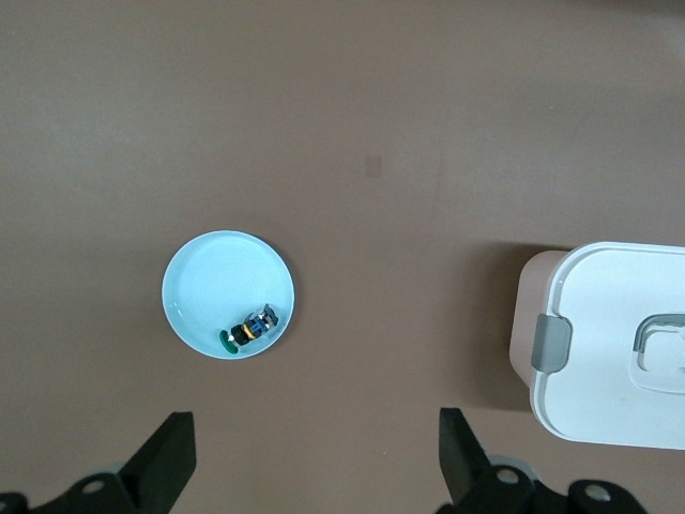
more remote of pixel (130, 423) and pixel (620, 337) ... pixel (130, 423)
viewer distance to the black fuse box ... no black fuse box in this image
pixel of the box ... (615, 343)
